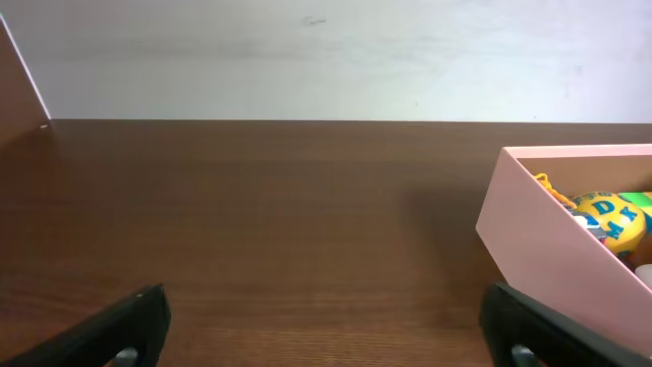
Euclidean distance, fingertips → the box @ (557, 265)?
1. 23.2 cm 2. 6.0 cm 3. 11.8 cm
1.
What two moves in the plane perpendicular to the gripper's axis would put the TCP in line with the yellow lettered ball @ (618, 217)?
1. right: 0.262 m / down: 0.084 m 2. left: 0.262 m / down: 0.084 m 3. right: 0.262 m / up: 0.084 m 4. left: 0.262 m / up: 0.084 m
1.
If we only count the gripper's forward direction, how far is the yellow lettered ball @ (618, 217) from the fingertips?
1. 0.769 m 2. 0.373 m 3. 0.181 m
3.
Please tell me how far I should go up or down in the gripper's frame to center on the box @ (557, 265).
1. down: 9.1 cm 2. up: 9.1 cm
1.
